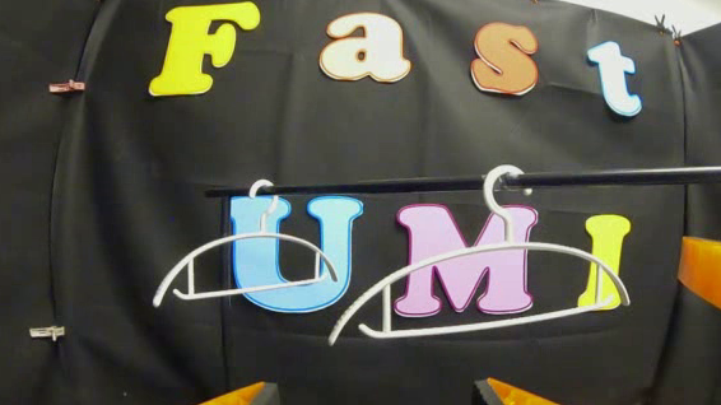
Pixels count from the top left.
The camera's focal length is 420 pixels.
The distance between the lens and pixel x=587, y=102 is 1.020 meters.
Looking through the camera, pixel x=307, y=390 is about 0.881 meters away.
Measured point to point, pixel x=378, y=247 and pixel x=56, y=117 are 0.951 meters apart.
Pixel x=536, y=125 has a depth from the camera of 1.028 meters.
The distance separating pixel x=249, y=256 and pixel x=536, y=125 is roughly 0.850 meters.
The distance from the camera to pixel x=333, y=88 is 1.018 meters.
